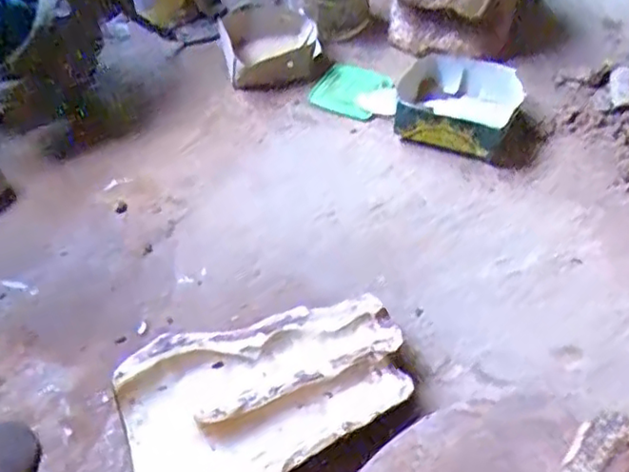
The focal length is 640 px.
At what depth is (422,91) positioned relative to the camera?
117.8 cm

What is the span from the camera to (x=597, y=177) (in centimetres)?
103.7

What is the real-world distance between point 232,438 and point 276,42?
2.491ft

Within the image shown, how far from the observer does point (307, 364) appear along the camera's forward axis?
0.797m

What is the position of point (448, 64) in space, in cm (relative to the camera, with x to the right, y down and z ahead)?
(24.4, -31.2, 116.5)

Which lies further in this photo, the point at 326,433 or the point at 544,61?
the point at 544,61

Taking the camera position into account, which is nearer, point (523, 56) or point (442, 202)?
point (442, 202)

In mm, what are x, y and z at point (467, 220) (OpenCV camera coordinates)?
(240, -25, 1005)

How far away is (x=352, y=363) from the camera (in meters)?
0.797

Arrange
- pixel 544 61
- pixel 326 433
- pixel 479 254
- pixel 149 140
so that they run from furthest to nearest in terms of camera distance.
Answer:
1. pixel 544 61
2. pixel 149 140
3. pixel 479 254
4. pixel 326 433

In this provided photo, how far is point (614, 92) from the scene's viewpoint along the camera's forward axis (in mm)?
1133

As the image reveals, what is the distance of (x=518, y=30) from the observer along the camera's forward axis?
1265mm

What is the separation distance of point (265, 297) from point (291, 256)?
0.259 feet

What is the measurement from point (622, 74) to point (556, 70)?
0.114 metres

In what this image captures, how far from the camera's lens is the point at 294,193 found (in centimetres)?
106.7

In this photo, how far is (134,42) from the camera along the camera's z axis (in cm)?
138.4

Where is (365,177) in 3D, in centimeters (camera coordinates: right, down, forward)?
(8.6, -9.7, 106.7)

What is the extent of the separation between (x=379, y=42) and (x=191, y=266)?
595 mm

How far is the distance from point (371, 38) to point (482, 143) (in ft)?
1.199

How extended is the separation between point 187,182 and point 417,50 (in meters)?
0.540

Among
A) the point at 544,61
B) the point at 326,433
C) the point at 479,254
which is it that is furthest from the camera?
the point at 544,61

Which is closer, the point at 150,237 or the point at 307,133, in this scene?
the point at 150,237

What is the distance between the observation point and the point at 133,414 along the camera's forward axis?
77.5 centimetres
